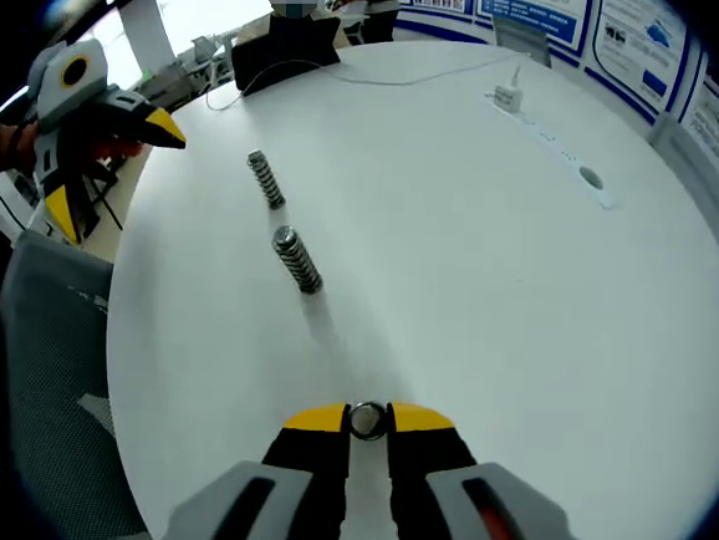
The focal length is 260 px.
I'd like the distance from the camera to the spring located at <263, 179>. The camera is separated from the spring located at <263, 179> by 0.191m.
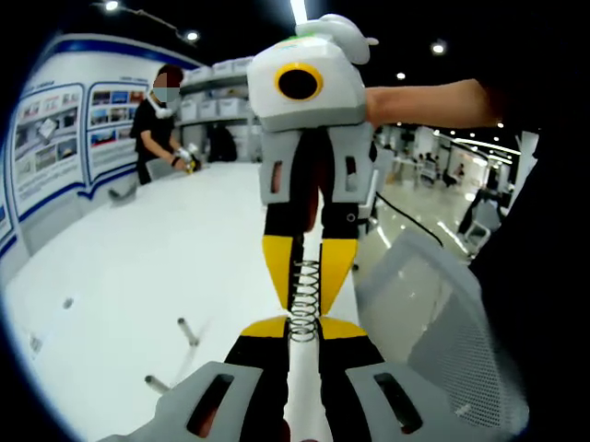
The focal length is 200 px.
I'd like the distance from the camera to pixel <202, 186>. The camera is separated from pixel <202, 186> by 0.926m.
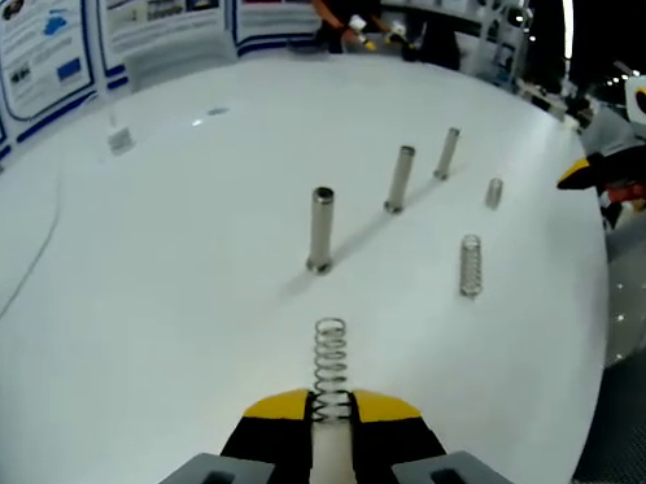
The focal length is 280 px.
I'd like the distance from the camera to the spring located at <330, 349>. The camera is separated from the spring located at <330, 349> by 0.140m.
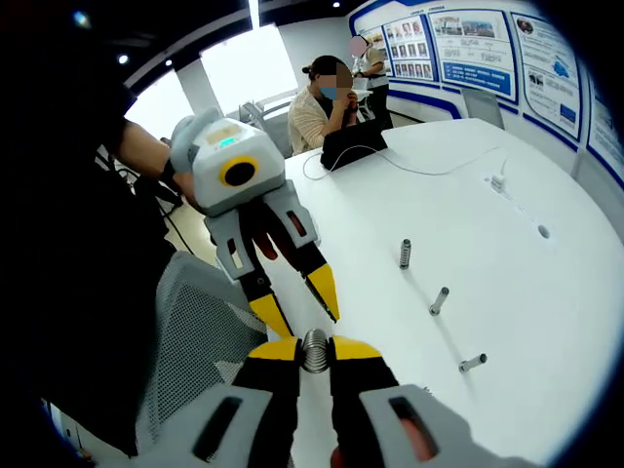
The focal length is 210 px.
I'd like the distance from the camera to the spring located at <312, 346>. The camera is separated from the spring located at <312, 346> by 0.101m.
